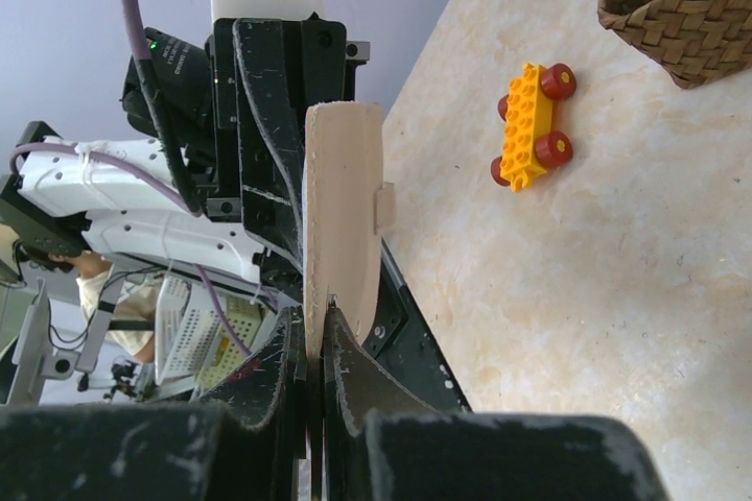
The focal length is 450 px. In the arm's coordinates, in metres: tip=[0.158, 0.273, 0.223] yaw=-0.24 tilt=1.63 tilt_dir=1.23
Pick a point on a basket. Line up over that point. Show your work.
Basket: pixel (703, 37)
Where the gripper would land: (695, 447)
Gap right in the picture ≈ 0.134 m
Gap up in the picture ≈ 0.156 m
Picture right, in the arm's axes = (cos(yaw), sin(yaw)) = (cos(-0.24), sin(-0.24)) = (0.971, -0.238)
Picture up, in the arm's axes = (-sin(yaw), cos(yaw)) = (0.238, 0.971)
Move = gap right × picture right + gap up × picture up = 0.134 × (0.971, -0.238) + 0.156 × (0.238, 0.971) = (0.167, 0.120) m
Target = tip + move = (0.158, 0.273) + (0.167, 0.120) = (0.325, 0.393) m
Length of the move = √(0.167² + 0.120²) = 0.206 m
Lined up before the move (within 0.02 m)? 0.206 ≥ 0.02, so no
